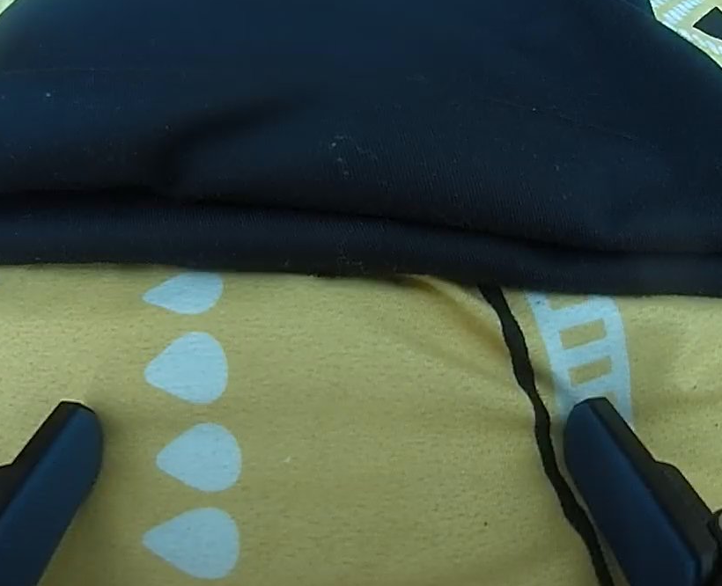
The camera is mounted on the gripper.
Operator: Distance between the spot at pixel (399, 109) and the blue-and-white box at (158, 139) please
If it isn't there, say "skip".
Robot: skip
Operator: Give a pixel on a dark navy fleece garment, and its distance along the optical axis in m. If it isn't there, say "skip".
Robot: (335, 79), 0.113 m
